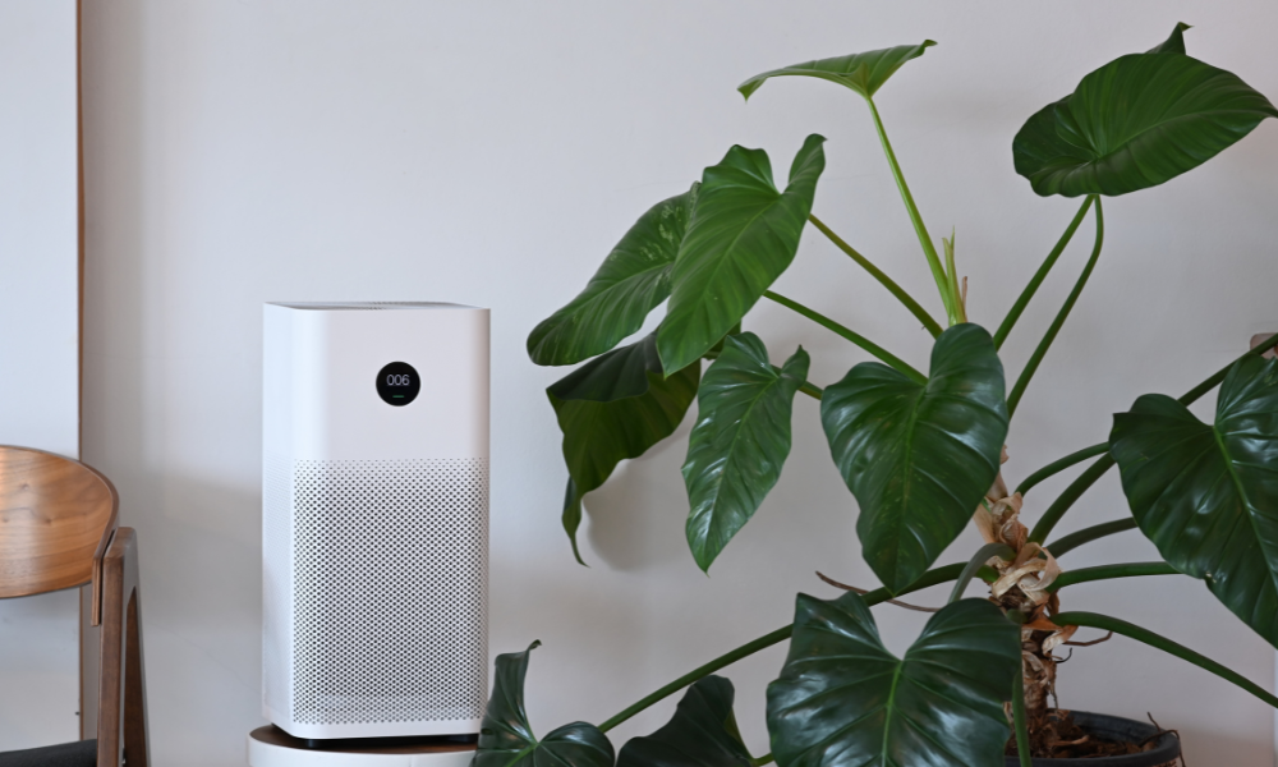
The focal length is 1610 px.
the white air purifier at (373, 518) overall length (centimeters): 52.0
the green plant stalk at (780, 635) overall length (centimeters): 53.5
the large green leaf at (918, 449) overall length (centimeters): 27.3
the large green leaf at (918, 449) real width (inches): 7.5
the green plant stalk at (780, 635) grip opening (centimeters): 1.5
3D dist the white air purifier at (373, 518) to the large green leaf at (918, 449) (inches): 26.4
